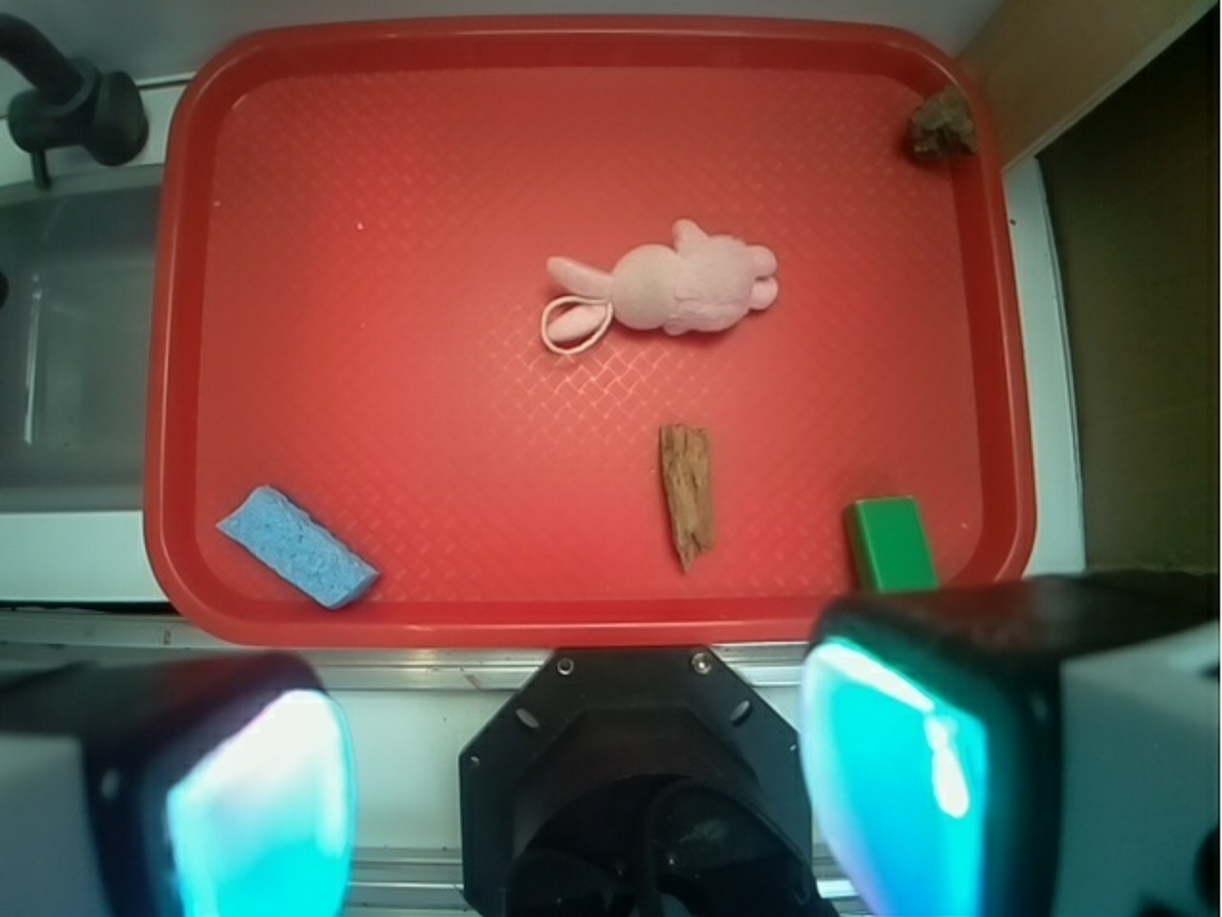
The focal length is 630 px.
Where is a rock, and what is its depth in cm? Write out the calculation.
Location: (938, 123)
Opposite edges: (908, 131), (971, 117)
Apparent size = sqrt((971 - 908)**2 + (131 - 117)**2) = 65 px
Real size ~ 3.0 cm
Depth = focal length * real size / apparent size = 630 * 3.0 / 65 = 29.1 cm
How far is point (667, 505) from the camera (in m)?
0.295
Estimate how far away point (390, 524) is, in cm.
29.2
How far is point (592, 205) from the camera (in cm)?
30.8
